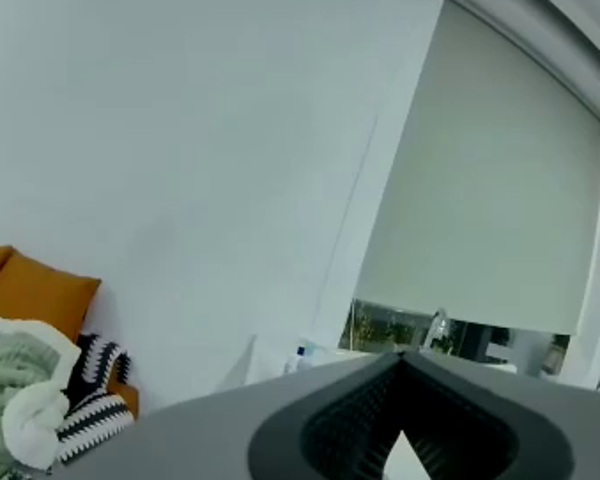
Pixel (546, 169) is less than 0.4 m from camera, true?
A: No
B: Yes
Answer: A
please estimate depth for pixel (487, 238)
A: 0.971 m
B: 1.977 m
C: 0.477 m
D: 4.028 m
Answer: A
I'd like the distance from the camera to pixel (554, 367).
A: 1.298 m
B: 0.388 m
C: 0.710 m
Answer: A
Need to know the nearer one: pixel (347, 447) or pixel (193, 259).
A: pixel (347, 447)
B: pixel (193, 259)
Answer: A
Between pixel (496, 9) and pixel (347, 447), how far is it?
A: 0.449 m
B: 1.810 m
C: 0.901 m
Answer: B
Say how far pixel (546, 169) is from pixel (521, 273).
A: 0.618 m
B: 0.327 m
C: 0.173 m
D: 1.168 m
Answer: A
